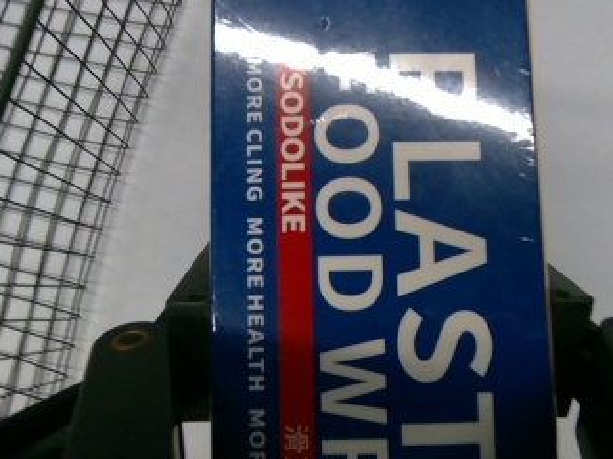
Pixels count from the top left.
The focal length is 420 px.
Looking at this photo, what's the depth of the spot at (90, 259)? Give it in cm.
19.9 centimeters.
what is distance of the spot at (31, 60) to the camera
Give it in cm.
21.7 centimeters.
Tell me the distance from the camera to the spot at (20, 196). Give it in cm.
20.7 centimeters.
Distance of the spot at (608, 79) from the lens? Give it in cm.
19.0 centimeters.
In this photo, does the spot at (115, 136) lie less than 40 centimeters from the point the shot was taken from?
Yes.
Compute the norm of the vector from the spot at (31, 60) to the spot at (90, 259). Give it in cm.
11.0 centimeters.
